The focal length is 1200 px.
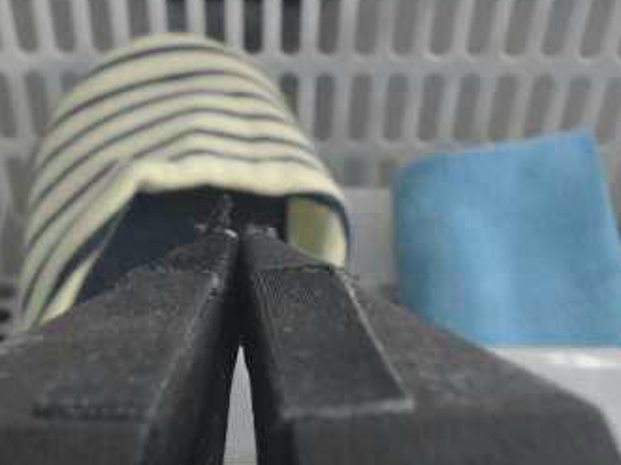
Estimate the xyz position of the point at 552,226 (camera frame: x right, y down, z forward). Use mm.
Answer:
(89, -2, 446)

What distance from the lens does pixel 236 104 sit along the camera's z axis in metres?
0.46

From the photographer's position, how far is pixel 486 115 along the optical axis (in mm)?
551

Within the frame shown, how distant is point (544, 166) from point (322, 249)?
105 millimetres

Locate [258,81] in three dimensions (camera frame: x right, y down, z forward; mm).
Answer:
(-21, -63, 496)

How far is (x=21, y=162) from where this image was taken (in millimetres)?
557

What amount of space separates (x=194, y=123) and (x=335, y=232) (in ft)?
0.24

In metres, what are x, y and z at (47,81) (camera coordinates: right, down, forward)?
(-0.117, -0.067, 0.530)

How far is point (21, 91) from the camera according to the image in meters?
0.53

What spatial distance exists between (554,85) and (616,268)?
143mm

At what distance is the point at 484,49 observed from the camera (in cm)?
53.4

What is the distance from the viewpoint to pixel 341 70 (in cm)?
53.4

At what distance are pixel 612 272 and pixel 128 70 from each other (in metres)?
0.21

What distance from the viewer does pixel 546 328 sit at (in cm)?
40.6

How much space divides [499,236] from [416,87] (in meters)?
0.12

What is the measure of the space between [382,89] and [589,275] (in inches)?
6.14

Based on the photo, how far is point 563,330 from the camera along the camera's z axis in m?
0.41

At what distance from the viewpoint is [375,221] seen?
0.48 metres
